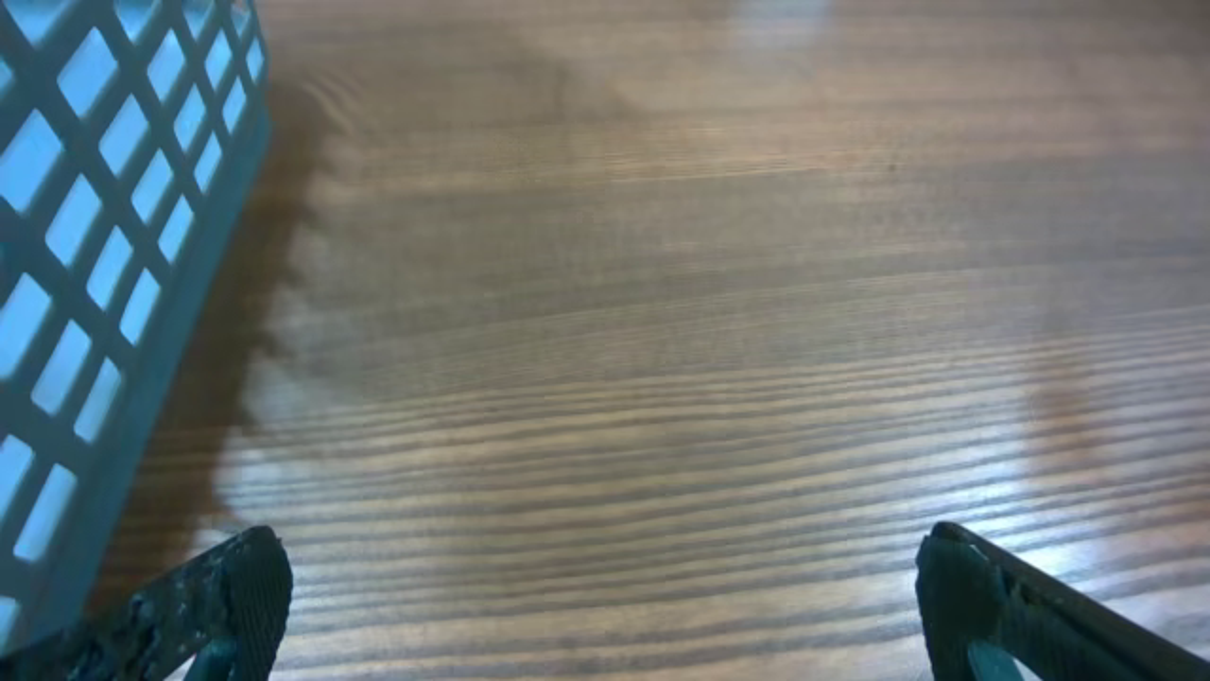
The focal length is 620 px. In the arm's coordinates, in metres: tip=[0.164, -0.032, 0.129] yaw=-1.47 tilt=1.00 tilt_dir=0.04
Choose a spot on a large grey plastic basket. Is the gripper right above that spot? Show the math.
Large grey plastic basket: pixel (133, 74)
Going straight down, the gripper lands at: (567, 645)
Offset right in the image ≈ -0.147 m
Offset up in the image ≈ 0.152 m
Image right, in the arm's axes = (cos(yaw), sin(yaw)) = (cos(-1.47), sin(-1.47)) = (0.101, -0.995)
Image up, in the arm's axes = (-sin(yaw), cos(yaw)) = (0.995, 0.101)
Move = offset right × image right + offset up × image up = -0.147 × (0.101, -0.995) + 0.152 × (0.995, 0.101) = (0.136, 0.162) m
Target = tip + move = (0.164, -0.032) + (0.136, 0.162) = (0.300, 0.130) m
Length of the move = √(0.136² + 0.162²) = 0.212 m
Lined up (within 0.02 m)? 0.212 ≥ 0.02, so no
